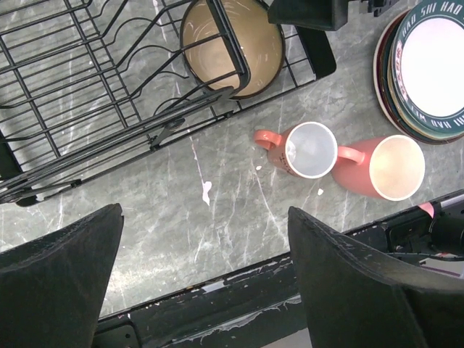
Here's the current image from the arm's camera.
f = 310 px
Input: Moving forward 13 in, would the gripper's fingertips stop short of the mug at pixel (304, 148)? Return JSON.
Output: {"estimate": false}
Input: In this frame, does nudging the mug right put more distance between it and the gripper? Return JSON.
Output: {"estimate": true}
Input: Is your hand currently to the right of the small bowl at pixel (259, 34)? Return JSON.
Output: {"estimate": false}
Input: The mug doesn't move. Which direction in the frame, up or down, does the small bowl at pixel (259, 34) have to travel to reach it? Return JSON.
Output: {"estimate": "down"}
